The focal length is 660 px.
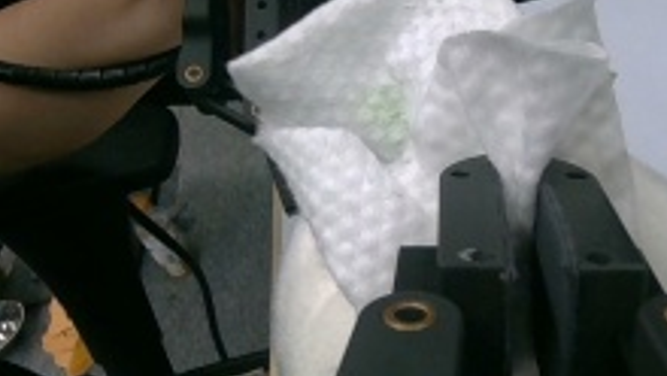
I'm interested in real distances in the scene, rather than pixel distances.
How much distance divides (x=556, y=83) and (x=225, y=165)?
1564 millimetres

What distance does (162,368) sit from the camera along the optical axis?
0.69 meters

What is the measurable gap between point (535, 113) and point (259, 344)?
118.9 cm

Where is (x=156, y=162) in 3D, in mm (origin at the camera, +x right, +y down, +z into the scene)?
(-121, -19, 487)

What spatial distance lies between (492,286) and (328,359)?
0.188 feet

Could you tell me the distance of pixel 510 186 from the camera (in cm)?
10.1

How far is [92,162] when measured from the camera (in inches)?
19.22

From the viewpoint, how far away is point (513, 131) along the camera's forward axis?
0.10 m

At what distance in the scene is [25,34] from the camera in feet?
1.24

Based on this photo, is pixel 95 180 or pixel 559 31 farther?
pixel 95 180

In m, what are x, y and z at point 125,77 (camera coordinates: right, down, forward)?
(-0.104, -0.057, 0.356)

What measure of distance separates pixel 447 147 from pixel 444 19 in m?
0.03

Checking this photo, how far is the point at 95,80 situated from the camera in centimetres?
36.1

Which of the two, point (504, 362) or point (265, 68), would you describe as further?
point (265, 68)

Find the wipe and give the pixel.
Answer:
[410, 101]

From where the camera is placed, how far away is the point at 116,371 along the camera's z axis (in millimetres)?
667

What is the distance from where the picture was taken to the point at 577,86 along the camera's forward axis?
0.10 metres

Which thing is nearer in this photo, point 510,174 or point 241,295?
point 510,174
